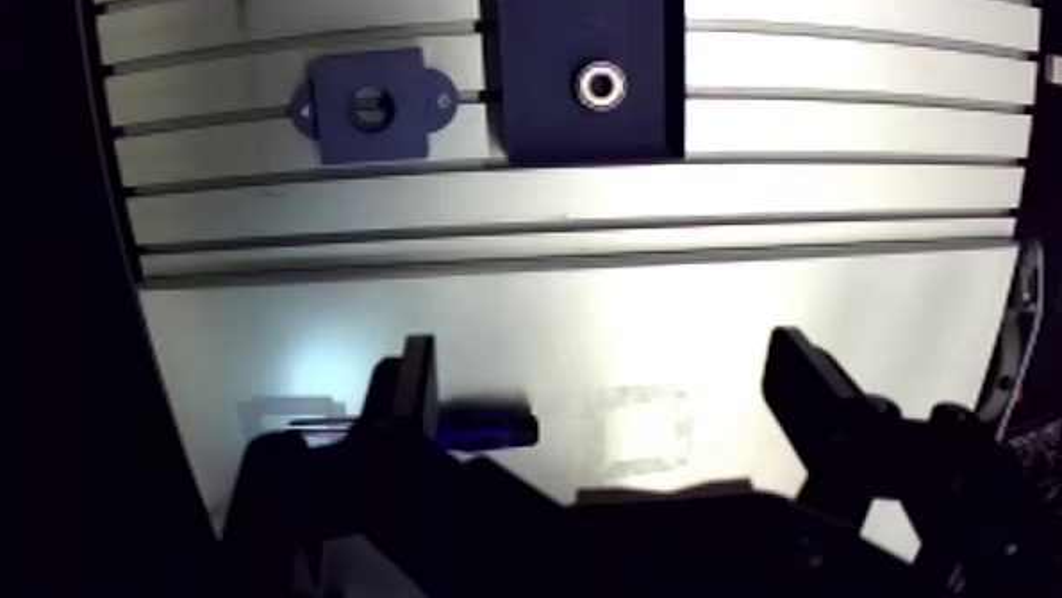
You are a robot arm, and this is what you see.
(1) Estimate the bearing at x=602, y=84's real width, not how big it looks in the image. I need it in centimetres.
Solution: 4 centimetres
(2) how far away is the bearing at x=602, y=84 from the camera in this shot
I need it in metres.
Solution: 0.46 metres
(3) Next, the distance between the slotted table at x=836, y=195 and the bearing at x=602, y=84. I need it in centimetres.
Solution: 22 centimetres
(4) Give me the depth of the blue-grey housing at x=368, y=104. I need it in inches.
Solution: 18 inches
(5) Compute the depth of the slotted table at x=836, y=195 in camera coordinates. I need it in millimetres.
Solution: 499 millimetres
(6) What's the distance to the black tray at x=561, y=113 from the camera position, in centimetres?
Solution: 47 centimetres
